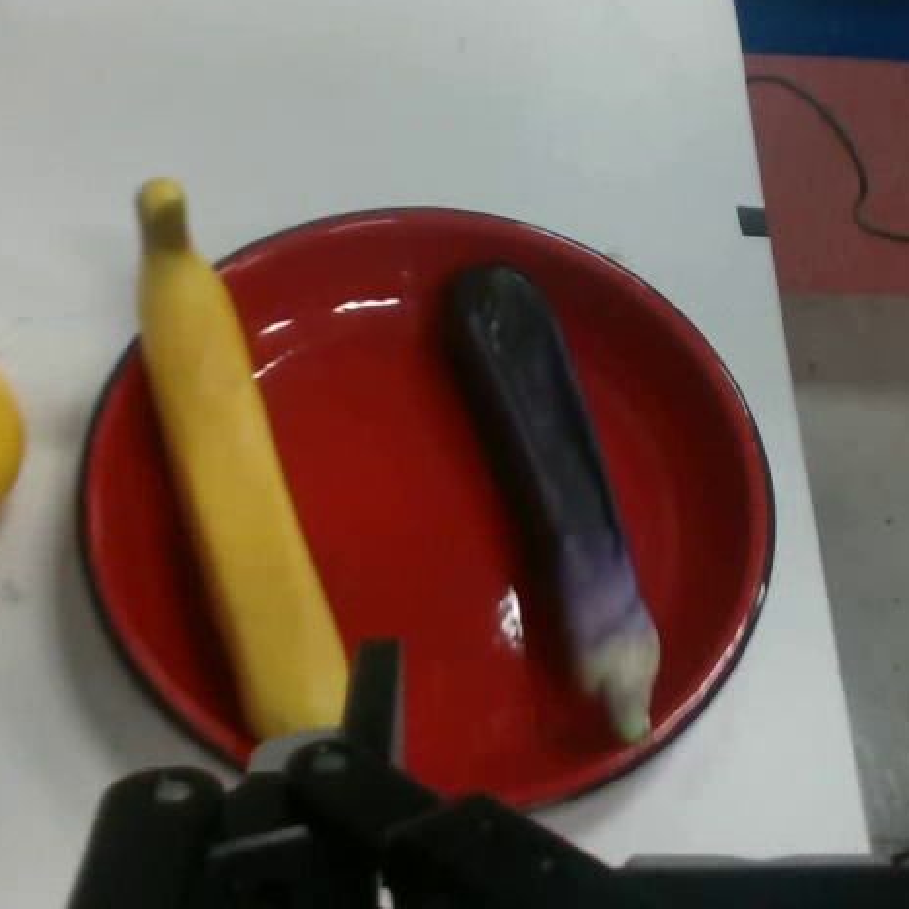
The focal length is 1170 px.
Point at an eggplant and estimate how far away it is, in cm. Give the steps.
Position in the image: (553, 491)
Edges: (514, 519), (609, 485)
Span in the image = sqrt((609 - 514)^2 + (519 - 485)^2) = 101 px
True span: about 3.7 cm
Distance from the camera = focal length * true span / span in the image = 1170 * 3.7 / 101 = 42.9 cm
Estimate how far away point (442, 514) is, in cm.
43.9
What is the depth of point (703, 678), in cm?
38.8
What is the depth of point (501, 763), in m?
0.385
